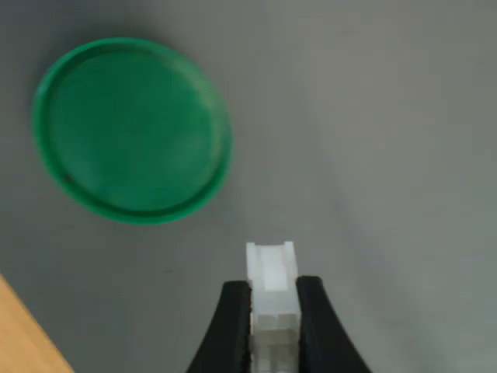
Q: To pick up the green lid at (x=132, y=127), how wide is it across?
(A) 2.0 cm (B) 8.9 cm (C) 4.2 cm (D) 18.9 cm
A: B
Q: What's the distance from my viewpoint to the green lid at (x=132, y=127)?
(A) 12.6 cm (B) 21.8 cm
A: B
